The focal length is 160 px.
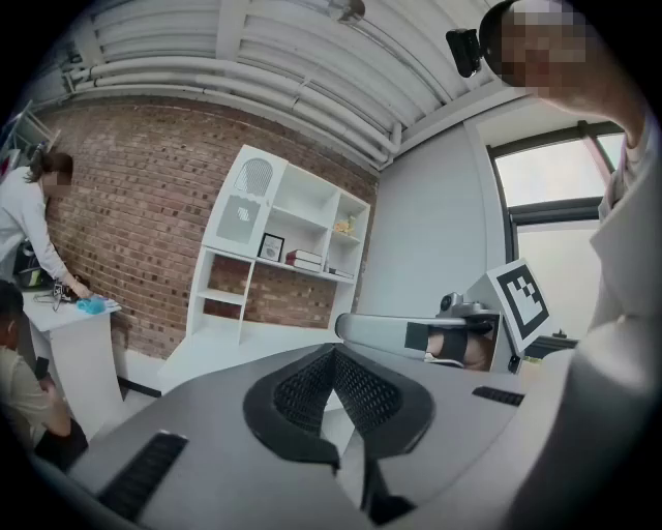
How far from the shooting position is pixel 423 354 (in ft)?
0.31

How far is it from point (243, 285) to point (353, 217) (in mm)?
948

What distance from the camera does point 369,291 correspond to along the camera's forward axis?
1.48 meters

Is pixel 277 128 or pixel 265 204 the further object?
pixel 277 128

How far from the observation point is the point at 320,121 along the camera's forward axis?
1061 mm

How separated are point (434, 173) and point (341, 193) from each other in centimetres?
85.7

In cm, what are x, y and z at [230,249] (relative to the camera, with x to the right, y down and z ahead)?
(-54.1, -8.6, 74.4)

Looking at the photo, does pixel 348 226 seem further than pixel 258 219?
Yes

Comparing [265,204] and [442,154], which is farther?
[442,154]

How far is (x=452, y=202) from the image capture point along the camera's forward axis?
94.3cm

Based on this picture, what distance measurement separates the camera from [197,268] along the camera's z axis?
66.6cm

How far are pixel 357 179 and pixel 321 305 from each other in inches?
53.87

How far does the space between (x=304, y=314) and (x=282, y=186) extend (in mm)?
1043

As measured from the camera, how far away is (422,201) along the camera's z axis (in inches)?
46.37

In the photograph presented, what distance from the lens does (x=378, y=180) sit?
1.73 metres

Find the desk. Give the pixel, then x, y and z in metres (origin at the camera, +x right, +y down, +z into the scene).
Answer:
(228,352), at (-0.538, 0.448, 0.662)

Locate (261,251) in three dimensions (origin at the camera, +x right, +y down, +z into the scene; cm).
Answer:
(-48.7, -10.4, 102.0)

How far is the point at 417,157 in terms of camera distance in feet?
4.18
